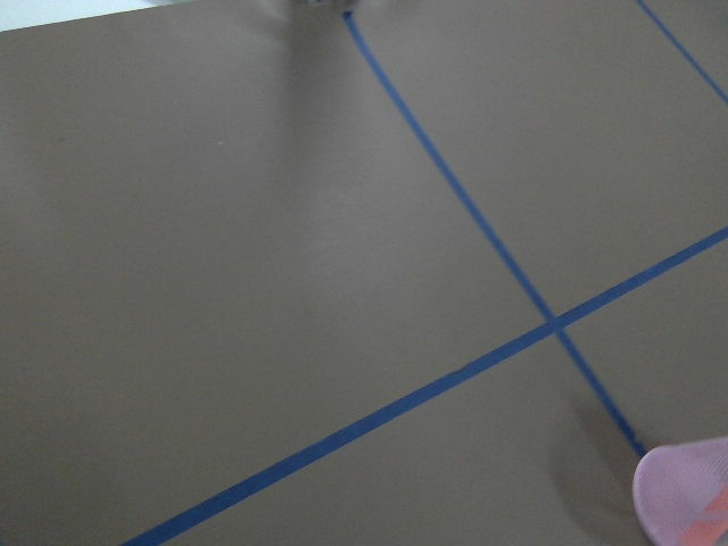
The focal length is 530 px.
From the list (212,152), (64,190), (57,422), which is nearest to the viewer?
(57,422)

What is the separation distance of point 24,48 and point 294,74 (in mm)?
214

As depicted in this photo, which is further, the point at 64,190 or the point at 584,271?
the point at 584,271

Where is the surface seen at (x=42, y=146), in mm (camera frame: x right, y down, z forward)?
(-236, -95, 386)

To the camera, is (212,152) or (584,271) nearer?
(212,152)

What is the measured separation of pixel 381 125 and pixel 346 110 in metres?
0.03

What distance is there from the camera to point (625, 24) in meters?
0.62

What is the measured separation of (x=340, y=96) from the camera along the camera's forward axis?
0.47 metres

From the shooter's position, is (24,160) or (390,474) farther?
(24,160)

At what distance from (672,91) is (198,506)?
2.051ft

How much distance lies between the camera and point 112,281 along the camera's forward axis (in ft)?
1.18

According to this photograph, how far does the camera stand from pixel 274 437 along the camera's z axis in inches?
13.45

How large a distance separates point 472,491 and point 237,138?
320 millimetres

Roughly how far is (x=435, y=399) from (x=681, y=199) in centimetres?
34.2

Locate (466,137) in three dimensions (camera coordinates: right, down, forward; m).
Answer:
(0.095, -0.128, 0.488)

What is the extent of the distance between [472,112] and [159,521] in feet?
1.38

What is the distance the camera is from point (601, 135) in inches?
20.91

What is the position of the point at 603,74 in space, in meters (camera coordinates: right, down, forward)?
(0.260, -0.218, 0.573)

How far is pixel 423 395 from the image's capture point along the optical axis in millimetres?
376

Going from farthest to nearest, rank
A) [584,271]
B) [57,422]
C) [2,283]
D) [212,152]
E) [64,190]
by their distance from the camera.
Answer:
[584,271] → [212,152] → [64,190] → [2,283] → [57,422]

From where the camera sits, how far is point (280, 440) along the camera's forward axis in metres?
0.34

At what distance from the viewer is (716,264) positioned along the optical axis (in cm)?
49.5

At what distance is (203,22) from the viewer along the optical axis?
0.47 meters
